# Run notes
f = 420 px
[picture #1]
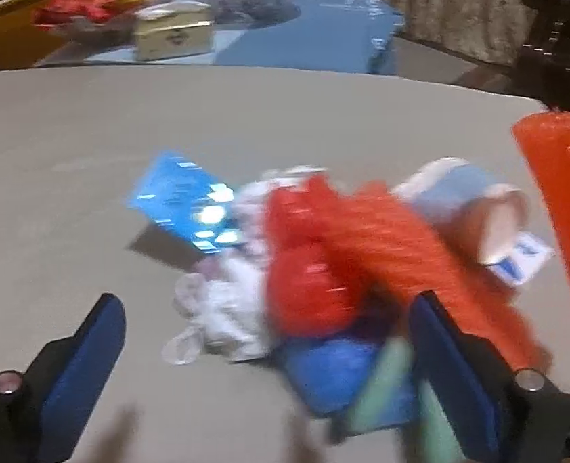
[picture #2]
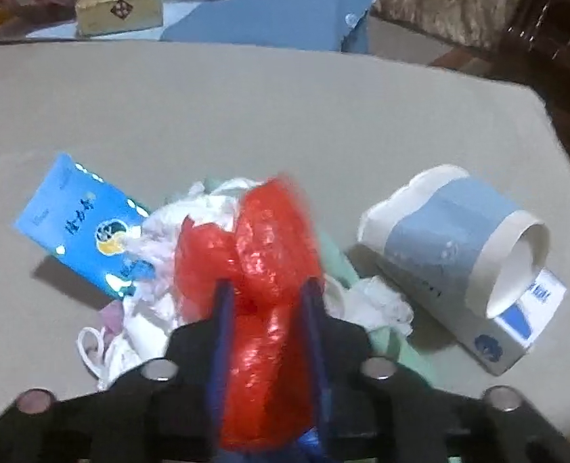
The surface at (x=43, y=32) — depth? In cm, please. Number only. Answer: 47.8
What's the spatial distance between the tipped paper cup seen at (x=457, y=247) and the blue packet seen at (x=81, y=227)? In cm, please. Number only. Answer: 17.7
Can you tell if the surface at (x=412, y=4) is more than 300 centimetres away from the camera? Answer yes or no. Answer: no
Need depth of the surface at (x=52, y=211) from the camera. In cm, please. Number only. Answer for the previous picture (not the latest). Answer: 33.2
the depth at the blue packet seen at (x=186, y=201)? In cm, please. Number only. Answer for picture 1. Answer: 27.5
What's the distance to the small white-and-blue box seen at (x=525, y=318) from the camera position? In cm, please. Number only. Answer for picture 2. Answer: 18.1
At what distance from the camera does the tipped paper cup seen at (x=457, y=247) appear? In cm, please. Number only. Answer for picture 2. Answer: 16.6
